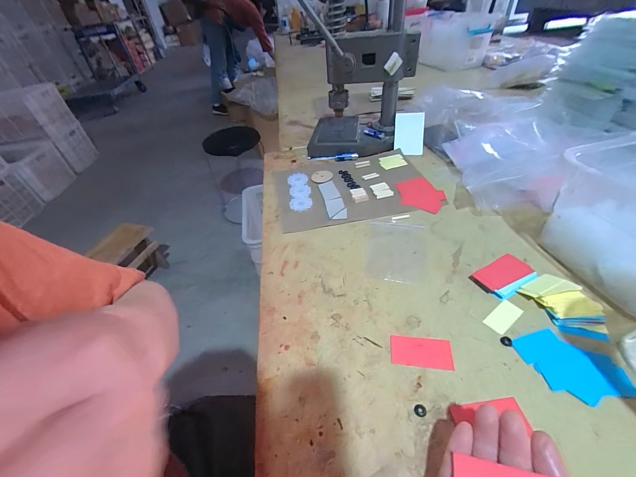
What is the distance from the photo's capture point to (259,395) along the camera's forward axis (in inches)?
10.44

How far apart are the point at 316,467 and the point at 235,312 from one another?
106.3 cm

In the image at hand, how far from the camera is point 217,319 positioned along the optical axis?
119.6cm

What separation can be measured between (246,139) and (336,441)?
1330 millimetres

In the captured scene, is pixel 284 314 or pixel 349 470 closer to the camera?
pixel 349 470

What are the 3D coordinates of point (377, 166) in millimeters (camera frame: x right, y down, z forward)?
(123, -150, 576)

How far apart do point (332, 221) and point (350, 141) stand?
0.824ft

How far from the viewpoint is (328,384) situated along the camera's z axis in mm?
268

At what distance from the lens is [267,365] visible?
0.285 m

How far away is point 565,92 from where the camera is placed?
0.567 metres

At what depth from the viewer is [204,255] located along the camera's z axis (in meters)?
1.577

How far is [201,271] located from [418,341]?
55.32 inches

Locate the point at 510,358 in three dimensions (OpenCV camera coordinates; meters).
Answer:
(0.190, 0.119, 0.275)

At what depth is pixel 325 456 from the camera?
0.749 ft

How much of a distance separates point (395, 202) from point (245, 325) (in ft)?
3.062

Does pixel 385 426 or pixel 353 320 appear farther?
pixel 353 320

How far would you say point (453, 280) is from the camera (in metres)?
0.352

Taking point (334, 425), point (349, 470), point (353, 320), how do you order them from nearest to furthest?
point (349, 470), point (334, 425), point (353, 320)

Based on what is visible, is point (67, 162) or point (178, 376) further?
point (67, 162)

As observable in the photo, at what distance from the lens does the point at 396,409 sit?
24.9 centimetres

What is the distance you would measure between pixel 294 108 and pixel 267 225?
0.581m

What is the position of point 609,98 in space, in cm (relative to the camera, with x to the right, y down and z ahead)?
(54.9, -26.3, 52.3)

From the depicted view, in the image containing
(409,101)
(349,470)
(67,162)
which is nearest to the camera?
(349,470)
